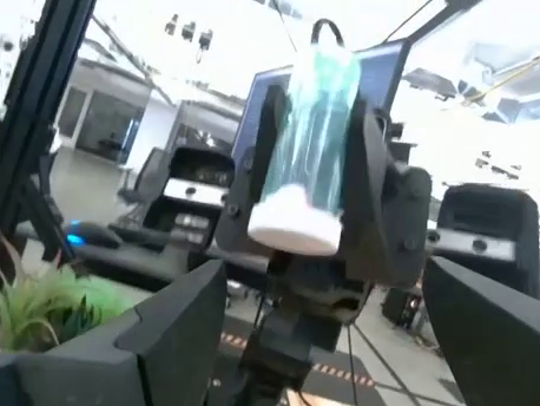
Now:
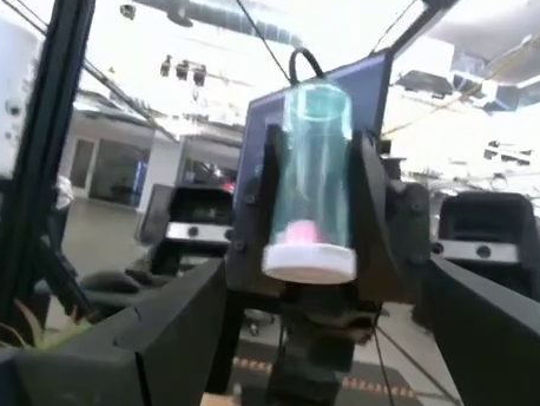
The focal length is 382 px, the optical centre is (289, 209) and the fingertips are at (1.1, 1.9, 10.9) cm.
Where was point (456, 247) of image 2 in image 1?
[452, 237]
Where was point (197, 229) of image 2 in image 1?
[195, 190]
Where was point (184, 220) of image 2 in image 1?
[185, 178]
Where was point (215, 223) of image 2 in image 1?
[215, 185]
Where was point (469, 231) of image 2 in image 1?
[467, 224]
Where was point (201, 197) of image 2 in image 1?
[204, 159]
